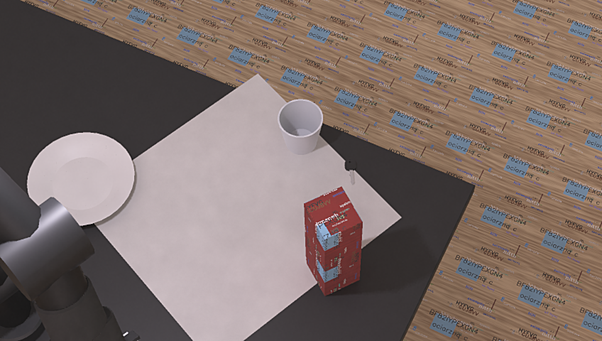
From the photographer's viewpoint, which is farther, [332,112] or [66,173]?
[332,112]

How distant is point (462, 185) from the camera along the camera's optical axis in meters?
2.084

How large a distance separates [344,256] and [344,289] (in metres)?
0.124

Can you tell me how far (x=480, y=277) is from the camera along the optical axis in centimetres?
270.6

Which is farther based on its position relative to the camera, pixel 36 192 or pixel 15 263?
pixel 36 192

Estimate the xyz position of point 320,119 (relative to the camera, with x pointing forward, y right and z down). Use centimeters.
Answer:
(207.5, 3.5, -9.1)

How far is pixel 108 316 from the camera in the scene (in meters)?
1.464

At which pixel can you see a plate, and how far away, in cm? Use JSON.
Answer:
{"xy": [83, 175], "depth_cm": 210.5}

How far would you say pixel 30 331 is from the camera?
1.924 metres

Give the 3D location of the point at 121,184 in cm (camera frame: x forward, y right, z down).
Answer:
(208.6, -32.4, 2.5)

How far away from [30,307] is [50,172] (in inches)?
11.08

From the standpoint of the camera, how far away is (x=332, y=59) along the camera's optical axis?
3023 millimetres

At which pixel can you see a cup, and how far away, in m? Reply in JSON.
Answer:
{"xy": [300, 125], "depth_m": 2.138}

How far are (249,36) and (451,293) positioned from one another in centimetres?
88.6

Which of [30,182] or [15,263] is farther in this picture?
[30,182]

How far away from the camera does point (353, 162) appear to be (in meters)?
2.108

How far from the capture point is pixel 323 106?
295.1 centimetres

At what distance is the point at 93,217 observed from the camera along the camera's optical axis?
2.046 metres

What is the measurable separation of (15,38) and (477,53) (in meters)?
1.267
